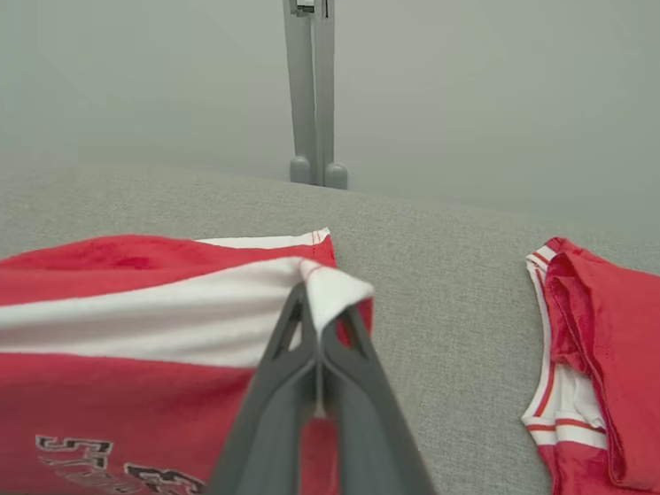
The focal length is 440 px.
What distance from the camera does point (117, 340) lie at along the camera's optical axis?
124mm

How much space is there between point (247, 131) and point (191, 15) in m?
0.204

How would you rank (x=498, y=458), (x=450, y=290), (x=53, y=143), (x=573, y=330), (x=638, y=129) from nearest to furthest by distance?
(x=498, y=458) < (x=573, y=330) < (x=450, y=290) < (x=638, y=129) < (x=53, y=143)

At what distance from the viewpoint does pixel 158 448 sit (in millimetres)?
135

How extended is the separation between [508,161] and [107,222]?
0.569 metres

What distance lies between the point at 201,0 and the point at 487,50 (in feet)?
1.422

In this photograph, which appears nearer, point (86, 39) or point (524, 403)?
point (524, 403)

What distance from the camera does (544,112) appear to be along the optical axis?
2.057 feet

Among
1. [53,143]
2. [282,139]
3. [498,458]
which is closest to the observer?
[498,458]

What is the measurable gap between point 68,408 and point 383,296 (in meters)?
0.238

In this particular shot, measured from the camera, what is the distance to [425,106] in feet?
2.195

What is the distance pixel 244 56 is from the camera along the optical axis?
0.710 metres

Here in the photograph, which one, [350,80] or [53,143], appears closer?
[350,80]

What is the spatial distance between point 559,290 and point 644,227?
0.495 metres

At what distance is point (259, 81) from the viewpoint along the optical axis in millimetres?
731

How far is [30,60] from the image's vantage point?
0.835 metres

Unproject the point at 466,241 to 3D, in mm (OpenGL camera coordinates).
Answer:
(120, 5, -392)

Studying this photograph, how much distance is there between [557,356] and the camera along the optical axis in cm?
27.8

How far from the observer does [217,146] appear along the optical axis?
834 millimetres

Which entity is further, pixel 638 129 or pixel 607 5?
pixel 638 129

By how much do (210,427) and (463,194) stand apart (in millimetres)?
676

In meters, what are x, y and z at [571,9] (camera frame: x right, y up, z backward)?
(0.293, 0.289, -0.544)

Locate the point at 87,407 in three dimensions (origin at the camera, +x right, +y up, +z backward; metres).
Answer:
(-0.074, -0.049, -0.128)
